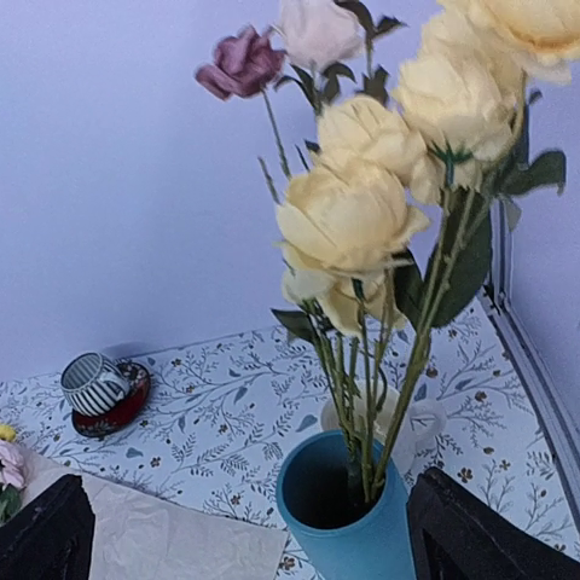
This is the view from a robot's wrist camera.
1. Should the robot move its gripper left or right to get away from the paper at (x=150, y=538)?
right
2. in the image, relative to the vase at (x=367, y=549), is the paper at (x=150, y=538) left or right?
left
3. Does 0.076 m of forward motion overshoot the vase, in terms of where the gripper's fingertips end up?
Yes
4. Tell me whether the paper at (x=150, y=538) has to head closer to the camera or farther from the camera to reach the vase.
closer
